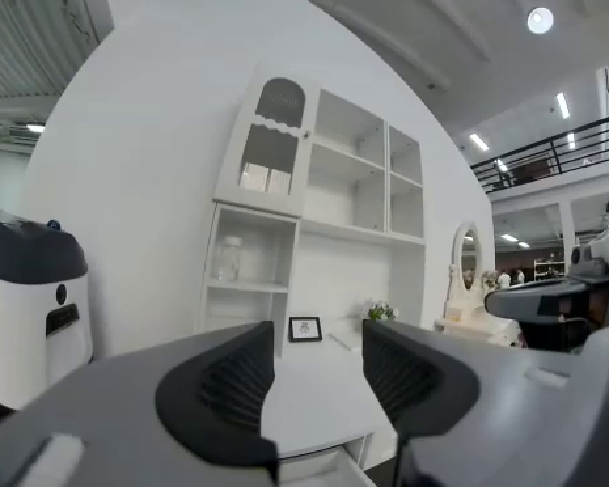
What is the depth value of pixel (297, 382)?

around 50.4 cm

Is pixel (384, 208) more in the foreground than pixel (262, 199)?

no

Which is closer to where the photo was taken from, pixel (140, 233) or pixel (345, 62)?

pixel (140, 233)

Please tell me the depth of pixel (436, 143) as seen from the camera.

around 147.8 cm

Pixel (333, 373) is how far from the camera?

around 56.7 cm

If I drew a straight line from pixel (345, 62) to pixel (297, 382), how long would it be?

around 190.8 cm

